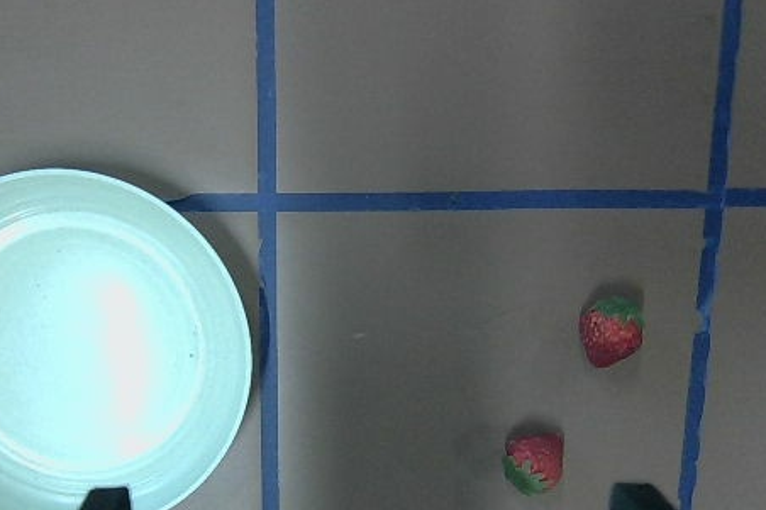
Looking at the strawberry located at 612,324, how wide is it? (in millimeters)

31

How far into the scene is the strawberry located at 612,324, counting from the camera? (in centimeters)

40.4

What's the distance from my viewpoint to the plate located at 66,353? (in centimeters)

43.5

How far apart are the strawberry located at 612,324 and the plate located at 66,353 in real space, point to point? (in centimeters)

29.0

